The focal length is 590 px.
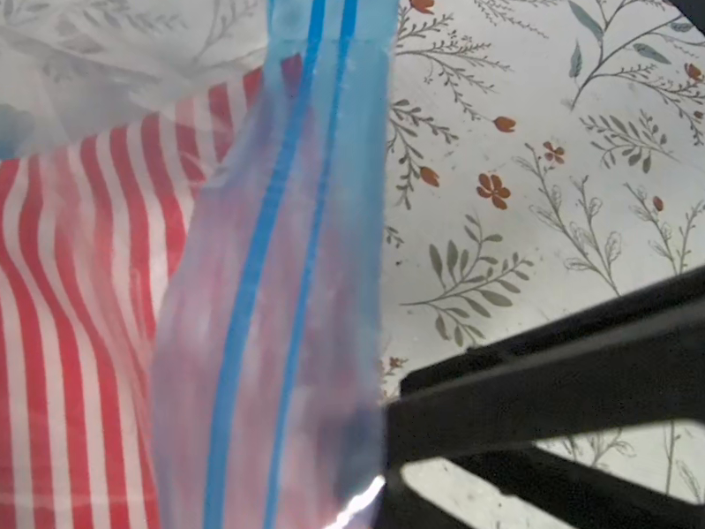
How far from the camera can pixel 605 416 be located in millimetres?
80

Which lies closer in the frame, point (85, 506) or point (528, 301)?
point (85, 506)

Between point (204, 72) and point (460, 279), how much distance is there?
13.4 cm

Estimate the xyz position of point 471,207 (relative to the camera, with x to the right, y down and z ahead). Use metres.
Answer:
(0.047, -0.022, 0.285)

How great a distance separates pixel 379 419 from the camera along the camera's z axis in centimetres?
10.4

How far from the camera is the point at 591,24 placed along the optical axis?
15.19 inches

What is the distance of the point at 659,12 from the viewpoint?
41.9 cm

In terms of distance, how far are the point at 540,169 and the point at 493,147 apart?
0.96 inches

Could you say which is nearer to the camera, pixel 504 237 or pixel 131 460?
pixel 131 460

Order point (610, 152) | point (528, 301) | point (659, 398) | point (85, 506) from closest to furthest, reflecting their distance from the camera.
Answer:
1. point (659, 398)
2. point (85, 506)
3. point (528, 301)
4. point (610, 152)

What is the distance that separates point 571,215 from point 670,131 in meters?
0.097

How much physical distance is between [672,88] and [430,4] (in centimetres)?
14.5

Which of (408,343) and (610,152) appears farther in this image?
(610,152)

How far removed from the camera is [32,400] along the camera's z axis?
0.162m

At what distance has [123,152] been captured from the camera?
0.213 m

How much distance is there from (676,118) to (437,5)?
0.140 m

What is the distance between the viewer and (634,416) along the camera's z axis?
78 millimetres

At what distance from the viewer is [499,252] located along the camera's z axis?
11.04 inches

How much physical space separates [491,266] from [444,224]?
0.025 metres

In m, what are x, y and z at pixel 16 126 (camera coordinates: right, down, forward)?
(-0.125, -0.049, 0.201)

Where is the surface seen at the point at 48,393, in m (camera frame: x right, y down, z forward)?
(-0.093, 0.037, 0.165)

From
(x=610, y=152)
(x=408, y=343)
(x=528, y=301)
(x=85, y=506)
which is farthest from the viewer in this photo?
(x=610, y=152)

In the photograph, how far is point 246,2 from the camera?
28.1 cm
